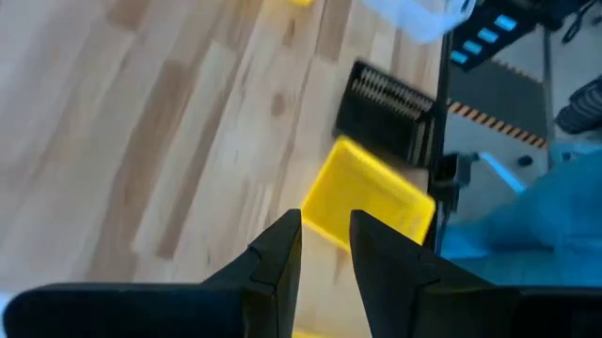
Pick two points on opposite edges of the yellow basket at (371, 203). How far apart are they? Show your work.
True size ≈ 15.4 cm
Edge pixels: (317, 175), (421, 243)
Size in pixels = √((421 − 317)² + (243 − 175)²) = 124 px
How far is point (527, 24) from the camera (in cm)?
65.7
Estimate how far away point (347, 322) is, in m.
0.387
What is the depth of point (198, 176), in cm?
36.5
